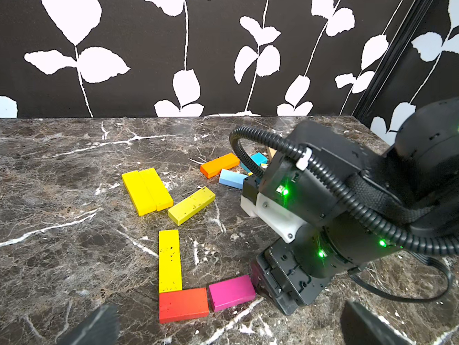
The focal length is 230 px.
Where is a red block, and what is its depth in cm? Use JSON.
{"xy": [184, 304], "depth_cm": 28.8}
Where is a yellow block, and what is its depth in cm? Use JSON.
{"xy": [195, 202], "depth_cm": 41.1}
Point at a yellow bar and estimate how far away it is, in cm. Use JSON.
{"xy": [163, 201], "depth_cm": 40.1}
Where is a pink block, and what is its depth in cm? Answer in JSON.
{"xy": [235, 292], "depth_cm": 31.1}
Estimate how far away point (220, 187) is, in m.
0.470
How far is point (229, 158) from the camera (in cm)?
52.0
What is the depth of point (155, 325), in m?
0.280
